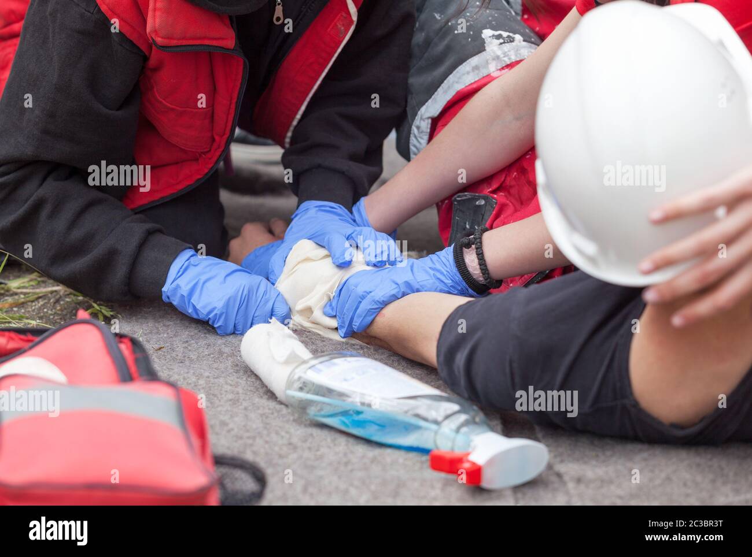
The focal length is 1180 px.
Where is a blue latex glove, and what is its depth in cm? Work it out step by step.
Location: (393, 288)
Endpoints: (325, 314), (456, 266)
Size in pixels = sqrt((456 - 325)^2 + (314 - 266)^2) = 140 px
True size ≈ 15.1 cm
Distance = focal length * true size / size in pixels = 1180 * 15.1 / 140 = 127.3 cm
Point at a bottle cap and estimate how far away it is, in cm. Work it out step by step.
Location: (493, 461)
Endpoints: (428, 463), (548, 459)
Size in pixels = sqrt((548 - 428)^2 + (463 - 459)^2) = 120 px
True size ≈ 10.0 cm
Distance = focal length * true size / size in pixels = 1180 * 10.0 / 120 = 98.3 cm
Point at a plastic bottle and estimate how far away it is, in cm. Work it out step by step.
Location: (411, 419)
Endpoints: (294, 370), (540, 471)
Size in pixels = sqrt((540 - 294)^2 + (471 - 370)^2) = 266 px
True size ≈ 24.1 cm
Distance = focal length * true size / size in pixels = 1180 * 24.1 / 266 = 106.9 cm
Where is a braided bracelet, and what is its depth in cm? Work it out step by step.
Location: (481, 263)
Endpoints: (467, 236), (482, 294)
Size in pixels = sqrt((482 - 467)^2 + (294 - 236)^2) = 60 px
True size ≈ 6.6 cm
Distance = focal length * true size / size in pixels = 1180 * 6.6 / 60 = 129.8 cm
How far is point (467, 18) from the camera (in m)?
1.47
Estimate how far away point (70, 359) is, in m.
1.03
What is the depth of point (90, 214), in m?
1.33
